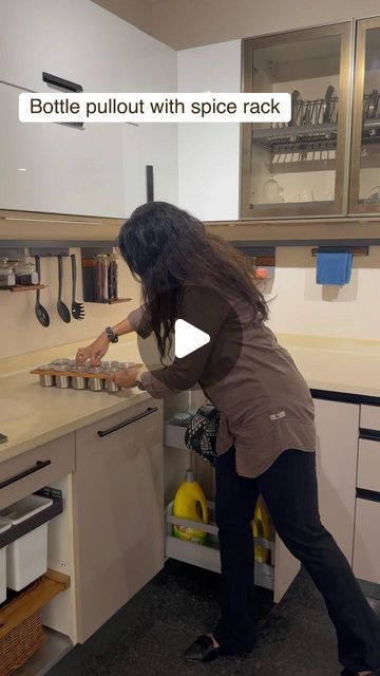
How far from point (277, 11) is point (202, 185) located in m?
0.85

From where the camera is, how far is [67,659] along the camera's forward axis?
64.8 inches

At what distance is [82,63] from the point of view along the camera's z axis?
1.69 meters

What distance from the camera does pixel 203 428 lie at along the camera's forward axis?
5.48ft

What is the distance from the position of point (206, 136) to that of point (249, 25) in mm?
636

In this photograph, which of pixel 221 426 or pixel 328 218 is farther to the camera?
pixel 328 218

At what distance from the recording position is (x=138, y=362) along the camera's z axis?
6.95 ft

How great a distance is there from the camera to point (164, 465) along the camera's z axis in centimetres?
202

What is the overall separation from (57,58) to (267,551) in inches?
68.0

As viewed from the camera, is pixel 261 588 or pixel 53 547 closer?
pixel 53 547

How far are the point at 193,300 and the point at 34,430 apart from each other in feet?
1.67

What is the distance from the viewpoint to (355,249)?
2279mm

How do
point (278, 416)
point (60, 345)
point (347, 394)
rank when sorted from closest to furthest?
point (278, 416) < point (347, 394) < point (60, 345)

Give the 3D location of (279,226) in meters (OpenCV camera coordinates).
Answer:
(0.40, -0.50, 2.47)

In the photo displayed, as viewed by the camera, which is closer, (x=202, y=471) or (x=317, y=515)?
(x=317, y=515)

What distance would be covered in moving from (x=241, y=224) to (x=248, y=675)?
1.63 meters

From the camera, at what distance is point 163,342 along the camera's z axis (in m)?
1.49

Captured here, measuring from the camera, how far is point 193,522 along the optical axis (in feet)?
6.51

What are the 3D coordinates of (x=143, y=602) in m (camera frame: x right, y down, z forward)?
(-0.16, 0.92, 1.92)

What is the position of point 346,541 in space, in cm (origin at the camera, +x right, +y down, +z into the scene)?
(55, 71, 192)

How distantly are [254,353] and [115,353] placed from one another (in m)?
0.98

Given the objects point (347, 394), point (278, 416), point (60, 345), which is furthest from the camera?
point (60, 345)

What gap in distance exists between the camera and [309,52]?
2.05 m
